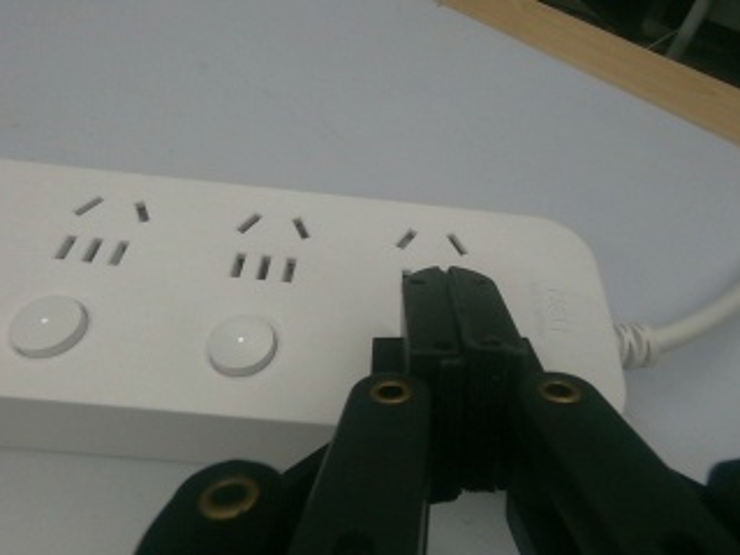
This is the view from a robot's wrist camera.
**Question:** How far is the spot at pixel (463, 153) from me, looking through this camera? Use cm.
**Answer:** approximately 21.1 centimeters

**Question:** Depth to the spot at pixel (509, 317), please. Use cm.
**Answer:** approximately 8.3 centimeters

**Question:** The spot at pixel (165, 144) is how far from the camera? Use cm.
**Answer:** approximately 19.9 centimeters

**Question:** From the camera's point of view, is the spot at pixel (526, 181) more than 8.2 centimeters away? True or false?
**Answer:** true

**Question:** What depth does the camera see the spot at pixel (294, 422) at? Use cm.
**Answer:** approximately 10.5 centimeters

**Question:** distance from camera to the spot at pixel (623, 433)? Use cm.
**Answer:** approximately 6.0 centimeters

